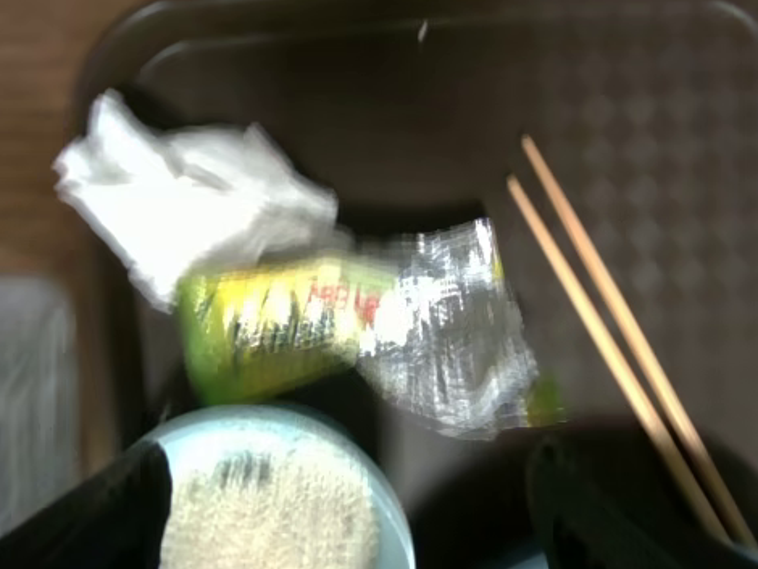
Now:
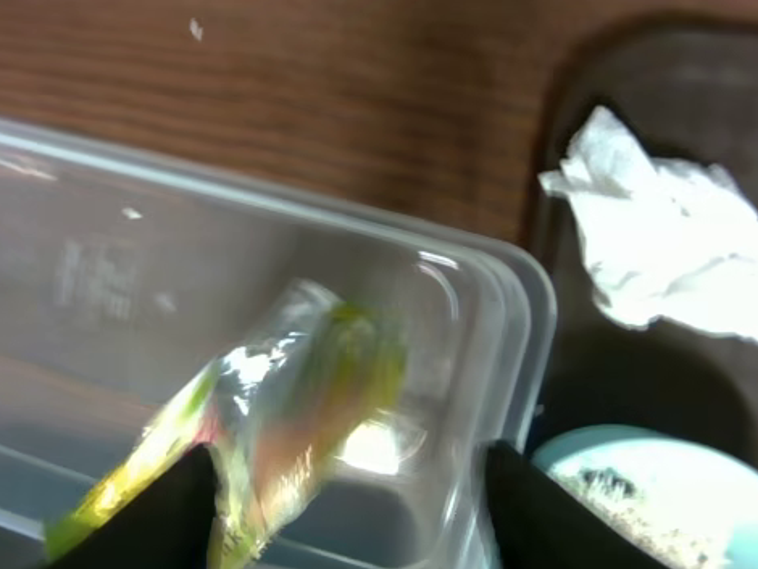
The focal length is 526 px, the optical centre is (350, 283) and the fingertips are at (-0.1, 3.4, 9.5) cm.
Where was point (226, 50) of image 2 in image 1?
out of view
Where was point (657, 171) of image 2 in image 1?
[163, 147]
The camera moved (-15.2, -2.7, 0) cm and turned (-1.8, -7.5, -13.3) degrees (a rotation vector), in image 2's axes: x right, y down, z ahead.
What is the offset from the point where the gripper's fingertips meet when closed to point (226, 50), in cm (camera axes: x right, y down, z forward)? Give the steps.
Same point in image 1: out of view, so can't triangulate
Depth by eye ~ 25.3 cm
Right of the camera = (x - centre x) * depth / focal length = (226 - 350) * 25.3 / 526 = -6.0 cm
Down from the camera = (y - centre y) * depth / focal length = (50 - 283) * 25.3 / 526 = -11.2 cm
Offset = (right, down, depth) - fingertips = (-6.0, -11.2, 25.3) - (-0.1, 3.4, 9.5) = (-5.9, -14.6, 15.8) cm
Would closing now pinch that exact spot? no
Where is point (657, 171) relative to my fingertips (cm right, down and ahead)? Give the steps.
Same point in image 1: (163, 147)
Lens distortion: small
With the camera's turn undone = (163, 147) rotated by (1.8, 7.5, 13.3) degrees = (272, 103)
Disparity in x = 272 - 657 = -385 px
Pixels from centre = 272 - 350 = -78 px
Depth = (focal length * move right - pixels from centre * move ahead) / disparity = (526 * (-15.2) - (-78) * 0) / (-385) = (-7995.2 - 0) / (-385) = -7995.2 / (-385) = 20.8 cm
Right of the camera ~ 12.3 cm
Down from the camera ~ -4.5 cm
Offset = (right, down, depth) - fingertips = (12.3, -4.5, 20.8) - (-0.1, 3.4, 9.5) = (12.4, -7.9, 11.3) cm
Would closing now pinch that exact spot? no
